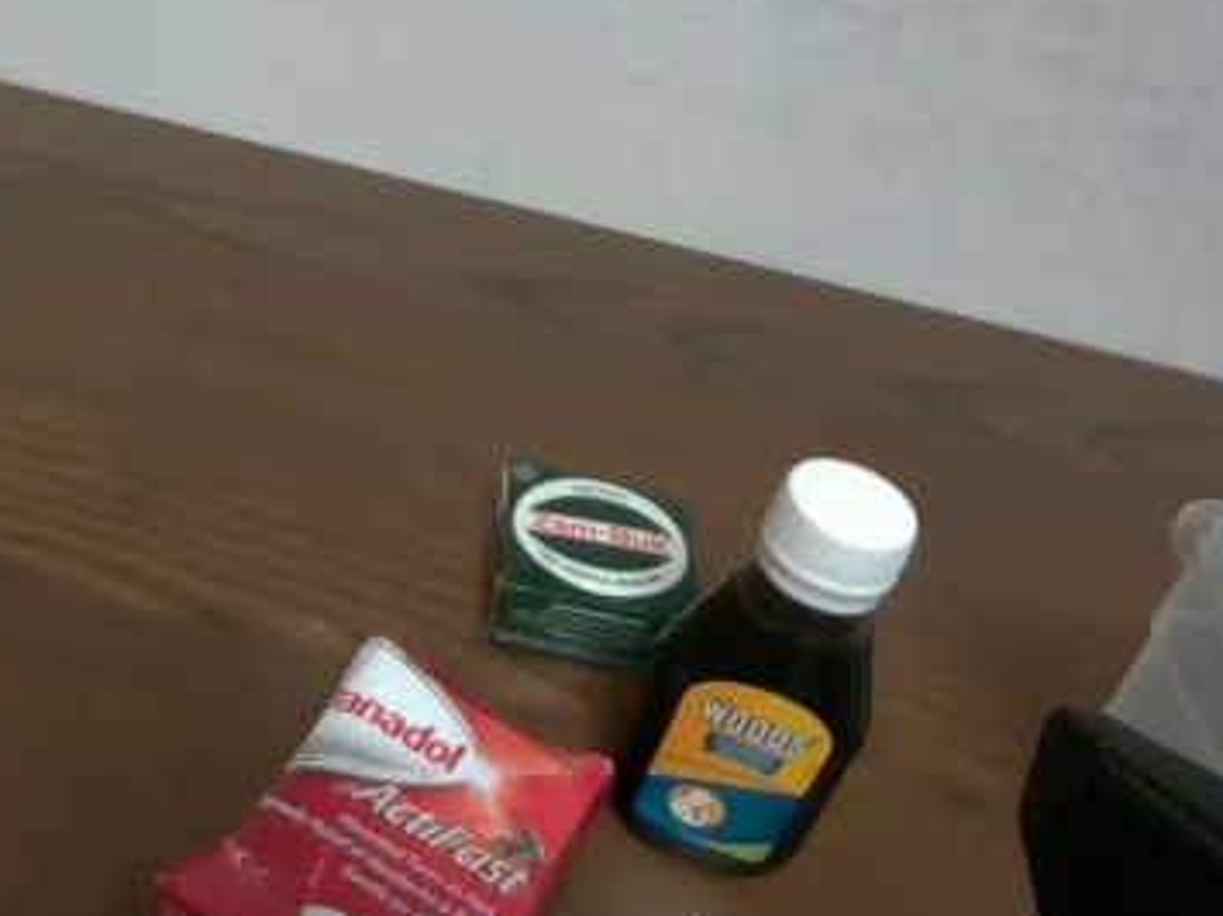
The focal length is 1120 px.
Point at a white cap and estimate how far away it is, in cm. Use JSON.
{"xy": [842, 535], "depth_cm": 23.0}
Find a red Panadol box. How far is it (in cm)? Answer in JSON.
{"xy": [387, 824], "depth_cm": 23.5}
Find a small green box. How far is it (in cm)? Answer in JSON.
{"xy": [597, 559], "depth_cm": 33.9}
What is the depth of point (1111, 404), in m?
0.556
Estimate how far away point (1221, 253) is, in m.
0.576
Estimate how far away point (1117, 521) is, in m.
0.465
